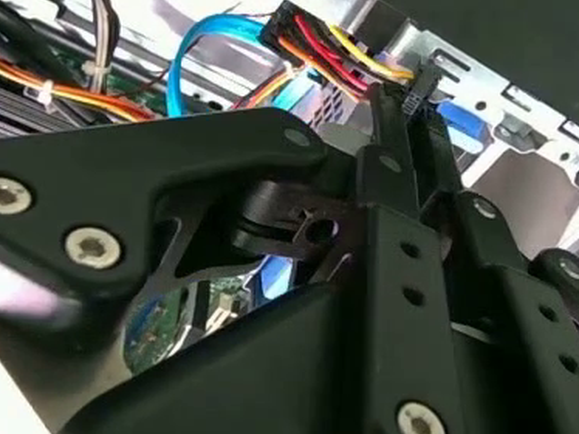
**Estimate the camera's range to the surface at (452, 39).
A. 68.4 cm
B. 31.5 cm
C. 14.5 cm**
C. 14.5 cm

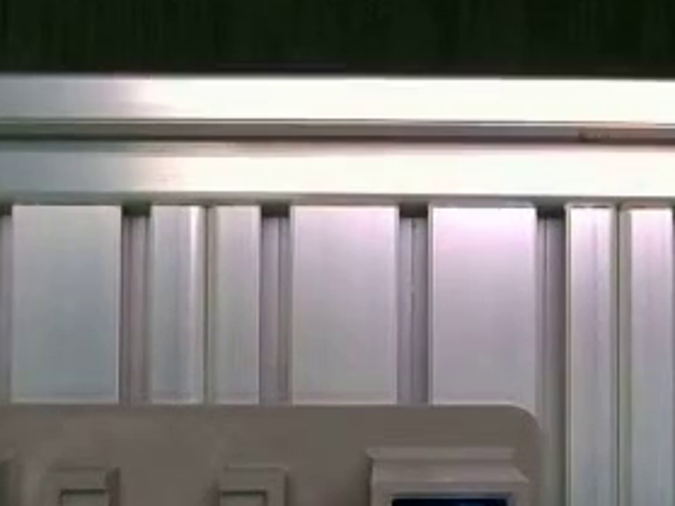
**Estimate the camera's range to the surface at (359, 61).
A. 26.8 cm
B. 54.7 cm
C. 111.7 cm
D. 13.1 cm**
C. 111.7 cm

